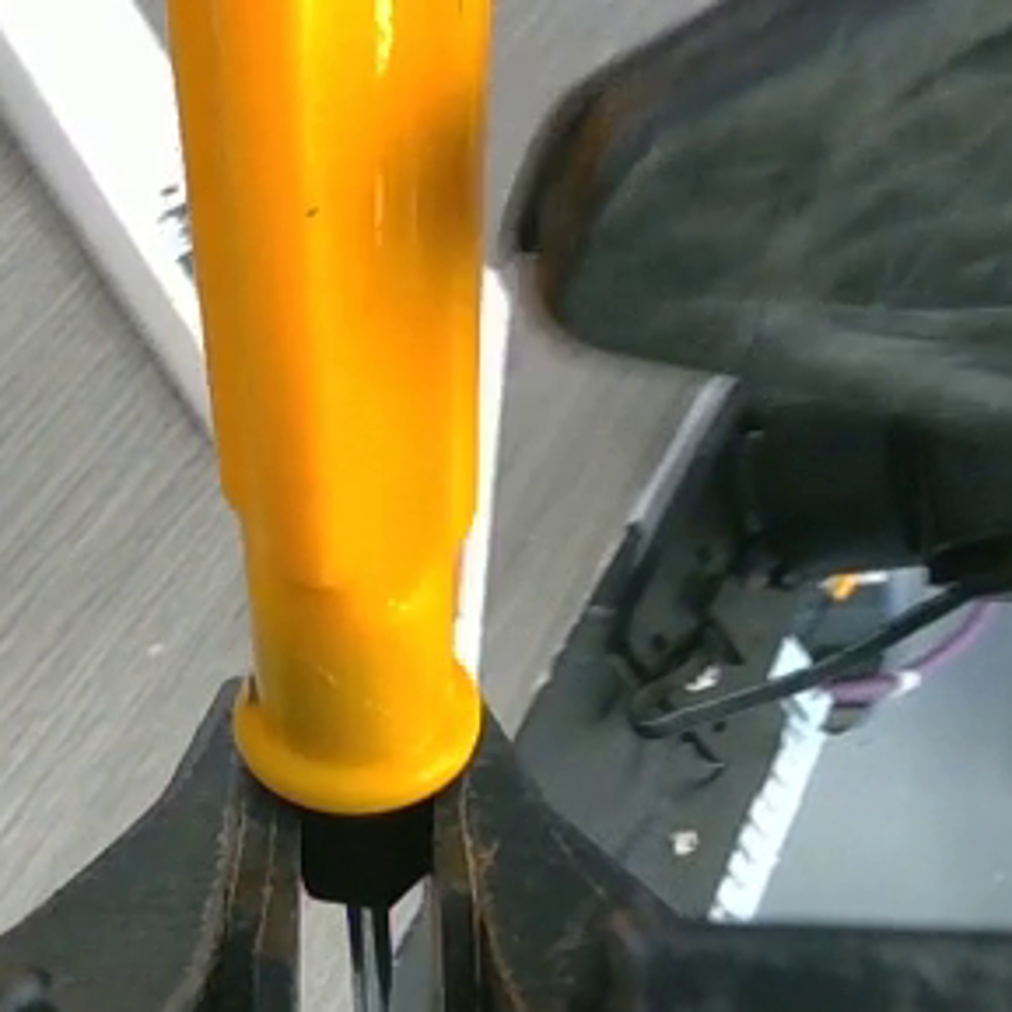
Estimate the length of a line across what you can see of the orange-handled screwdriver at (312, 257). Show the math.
Physical size ~ 1.6 cm
Edge pixels: (197, 257), (481, 257)
Size in the image = 481 - 197 = 284 px
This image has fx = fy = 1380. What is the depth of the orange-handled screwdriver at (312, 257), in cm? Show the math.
Depth = focal length * physical size / size in the image = 1380 * 1.6 / 284 = 7.8 cm
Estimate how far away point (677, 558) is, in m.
0.454
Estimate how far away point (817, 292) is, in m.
0.070
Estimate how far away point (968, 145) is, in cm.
6.7
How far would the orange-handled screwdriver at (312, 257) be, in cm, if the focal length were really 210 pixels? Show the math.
Depth = focal length * physical size / size in the image = 210 * 1.6 / 284 = 1.2 cm
